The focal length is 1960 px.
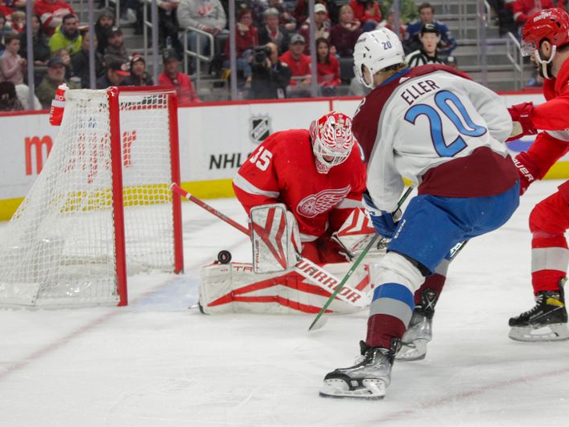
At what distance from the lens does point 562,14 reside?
20.8ft

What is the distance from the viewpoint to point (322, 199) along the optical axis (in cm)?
792

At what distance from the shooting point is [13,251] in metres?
8.14

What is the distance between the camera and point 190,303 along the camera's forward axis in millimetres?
8165

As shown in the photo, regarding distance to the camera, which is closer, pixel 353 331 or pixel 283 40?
pixel 353 331

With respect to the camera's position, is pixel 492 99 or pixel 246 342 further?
pixel 246 342

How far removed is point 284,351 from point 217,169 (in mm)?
8488

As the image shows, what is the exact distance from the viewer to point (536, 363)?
6131 mm

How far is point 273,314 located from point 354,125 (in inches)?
85.5

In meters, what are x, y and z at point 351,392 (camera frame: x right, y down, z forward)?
(0.18, 0.48, 5.28)

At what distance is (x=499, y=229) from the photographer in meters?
11.4

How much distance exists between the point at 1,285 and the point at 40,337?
43.1 inches

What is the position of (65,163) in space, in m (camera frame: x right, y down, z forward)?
(-0.92, -0.21, 8.28)

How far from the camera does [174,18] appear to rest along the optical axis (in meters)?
15.0

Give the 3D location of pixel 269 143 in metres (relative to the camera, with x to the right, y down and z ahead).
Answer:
(-0.06, -0.28, 7.78)

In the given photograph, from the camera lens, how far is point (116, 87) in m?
8.18

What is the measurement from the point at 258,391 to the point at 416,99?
3.09ft

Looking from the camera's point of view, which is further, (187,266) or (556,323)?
(187,266)

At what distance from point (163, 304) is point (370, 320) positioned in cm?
288

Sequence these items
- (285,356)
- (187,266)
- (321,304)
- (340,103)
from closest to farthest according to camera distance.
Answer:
1. (285,356)
2. (321,304)
3. (187,266)
4. (340,103)

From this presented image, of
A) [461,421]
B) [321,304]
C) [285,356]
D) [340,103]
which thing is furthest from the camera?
[340,103]

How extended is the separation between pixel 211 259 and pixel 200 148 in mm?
4636

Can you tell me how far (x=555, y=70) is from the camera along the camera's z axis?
20.8 feet
